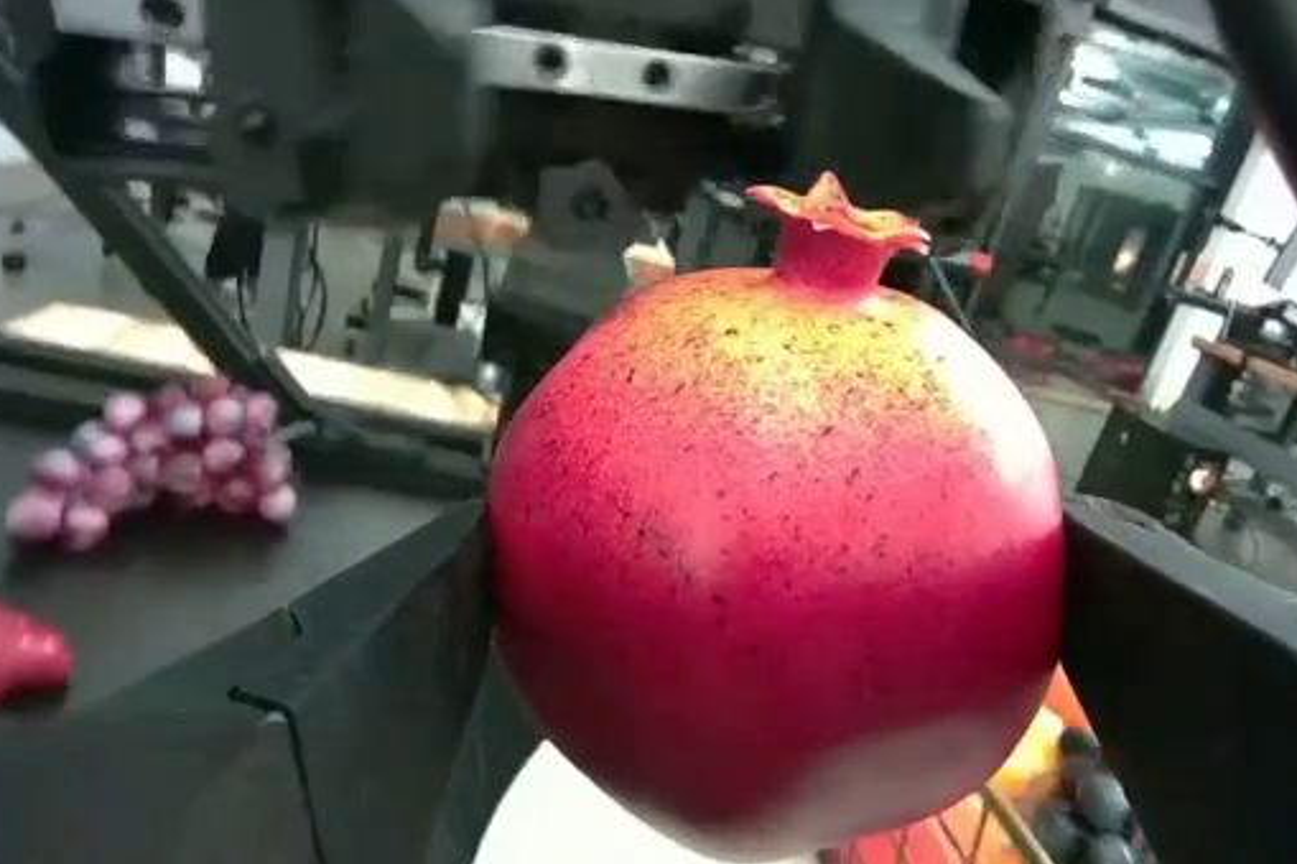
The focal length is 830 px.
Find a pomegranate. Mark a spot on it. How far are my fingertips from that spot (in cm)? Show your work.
Where the fingertips would meet: pixel (792, 544), depth ≈ 10.9 cm
Pomegranate: pixel (775, 495), depth ≈ 8.5 cm
Forward = object depth - fingertip depth = 8.5 - 10.9 = -2.4 cm
Right of the fingertips ≈ -0.4 cm
Down from the fingertips ≈ -0.9 cm
Total distance = sqrt(forward^2 + right^2 + down^2) = sqrt((-2.4)^2 + (-0.4)^2 + (-0.9)^2) = 2.6 cm
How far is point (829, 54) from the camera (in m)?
0.139
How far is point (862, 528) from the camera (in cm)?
8.5
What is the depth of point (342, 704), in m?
0.068
